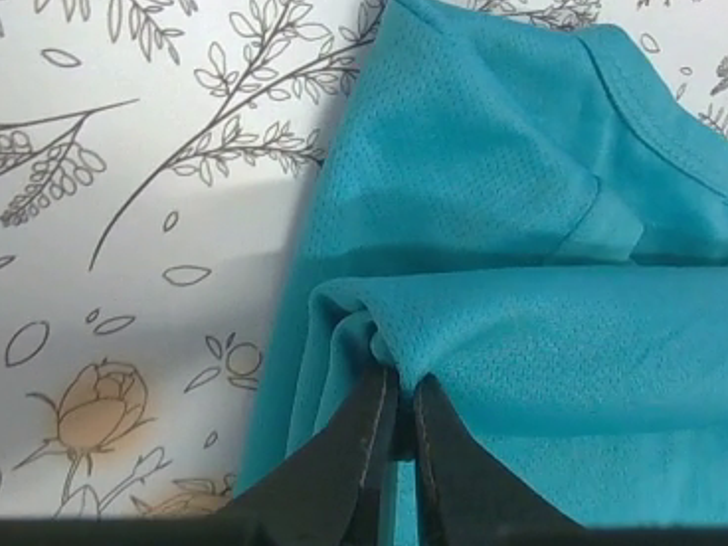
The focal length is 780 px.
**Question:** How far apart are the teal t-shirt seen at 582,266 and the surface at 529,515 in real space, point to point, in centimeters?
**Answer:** That's roughly 12.3 cm.

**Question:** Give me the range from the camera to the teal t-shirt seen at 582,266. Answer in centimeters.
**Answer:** I'd say 19.2 cm.

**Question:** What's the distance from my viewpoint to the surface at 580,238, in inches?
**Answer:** Around 7.4 in.

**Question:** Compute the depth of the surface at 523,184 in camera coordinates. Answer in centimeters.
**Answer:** Roughly 17.3 cm from the viewpoint.

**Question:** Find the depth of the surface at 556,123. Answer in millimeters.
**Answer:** Roughly 181 mm.

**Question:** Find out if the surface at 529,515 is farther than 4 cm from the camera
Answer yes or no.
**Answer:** Yes

